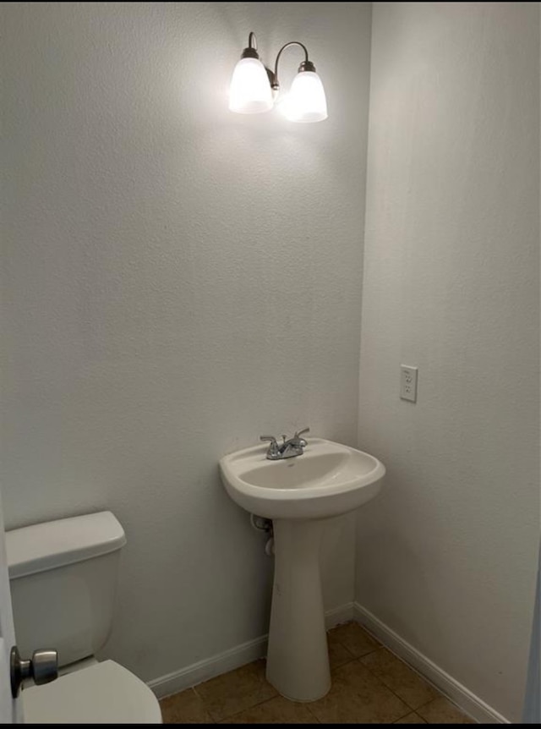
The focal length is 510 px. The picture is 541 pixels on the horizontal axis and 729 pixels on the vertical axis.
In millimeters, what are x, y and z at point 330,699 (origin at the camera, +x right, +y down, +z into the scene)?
(175, 971, 1472)

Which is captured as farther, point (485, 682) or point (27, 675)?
point (485, 682)

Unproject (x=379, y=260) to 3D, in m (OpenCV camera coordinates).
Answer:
(0.35, -0.34, 1.64)

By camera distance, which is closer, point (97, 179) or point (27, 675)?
point (27, 675)

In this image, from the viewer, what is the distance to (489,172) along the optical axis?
1260 mm

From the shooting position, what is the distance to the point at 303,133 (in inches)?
59.1

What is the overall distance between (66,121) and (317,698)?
168 centimetres

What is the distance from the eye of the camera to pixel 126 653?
1.44 meters

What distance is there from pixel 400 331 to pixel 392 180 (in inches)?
18.2

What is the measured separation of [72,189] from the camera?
1.21m

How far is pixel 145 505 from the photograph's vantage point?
1417 millimetres

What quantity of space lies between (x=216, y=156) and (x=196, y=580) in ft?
4.03

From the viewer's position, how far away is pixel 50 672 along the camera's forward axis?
2.12 feet

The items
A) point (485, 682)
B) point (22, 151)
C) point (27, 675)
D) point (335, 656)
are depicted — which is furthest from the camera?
point (335, 656)

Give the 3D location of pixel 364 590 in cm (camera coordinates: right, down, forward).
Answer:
(34, 82, 183)

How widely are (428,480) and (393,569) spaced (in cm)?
38

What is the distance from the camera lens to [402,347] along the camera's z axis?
1575 mm

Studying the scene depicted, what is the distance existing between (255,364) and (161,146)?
65cm

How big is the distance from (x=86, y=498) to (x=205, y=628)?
1.95 feet

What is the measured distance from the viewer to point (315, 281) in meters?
1.60

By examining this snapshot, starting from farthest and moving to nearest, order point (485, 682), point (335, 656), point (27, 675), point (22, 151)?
point (335, 656)
point (485, 682)
point (22, 151)
point (27, 675)

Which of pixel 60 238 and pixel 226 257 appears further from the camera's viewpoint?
pixel 226 257

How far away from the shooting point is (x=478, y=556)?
141 cm
